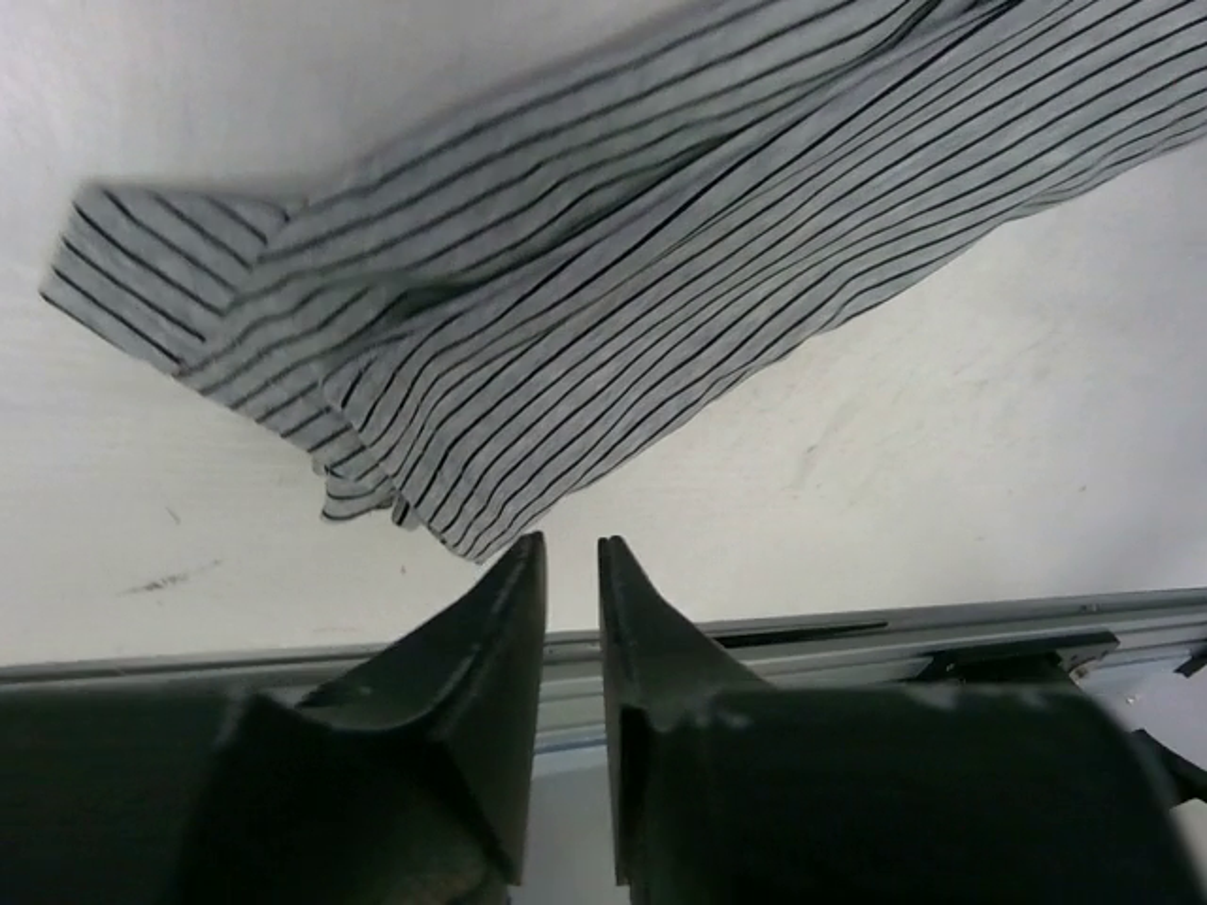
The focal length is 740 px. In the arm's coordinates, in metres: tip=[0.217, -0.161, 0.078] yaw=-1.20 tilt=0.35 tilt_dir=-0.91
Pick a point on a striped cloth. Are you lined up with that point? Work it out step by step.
Striped cloth: at (530, 287)
Going straight down, the gripper lands at: (497, 345)
Gap right in the picture ≈ 0.011 m
Gap up in the picture ≈ 0.016 m
Picture right, in the arm's axes = (cos(yaw), sin(yaw)) = (cos(-1.20), sin(-1.20)) = (0.362, -0.932)
Picture up, in the arm's axes = (-sin(yaw), cos(yaw)) = (0.932, 0.362)
Move = gap right × picture right + gap up × picture up = 0.011 × (0.362, -0.932) + 0.016 × (0.932, 0.362) = (0.019, -0.004) m
New position = tip + move = (0.217, -0.161) + (0.019, -0.004) = (0.236, -0.165) m
Length of the move = √(0.019² + (-0.004)²) = 0.019 m
Lined up (within 0.02 m)? 0.019 < 0.02, so yes
